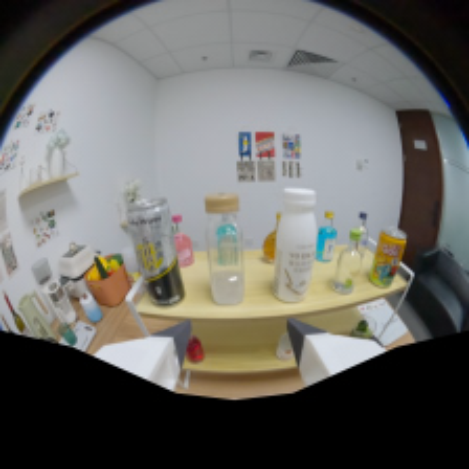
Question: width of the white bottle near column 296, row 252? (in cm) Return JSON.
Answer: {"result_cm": 4.6}

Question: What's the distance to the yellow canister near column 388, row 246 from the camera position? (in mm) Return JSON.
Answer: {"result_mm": 204}

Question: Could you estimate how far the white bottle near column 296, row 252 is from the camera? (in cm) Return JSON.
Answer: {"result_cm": 20.4}

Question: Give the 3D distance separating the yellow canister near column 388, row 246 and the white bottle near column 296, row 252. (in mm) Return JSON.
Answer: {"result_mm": 163}

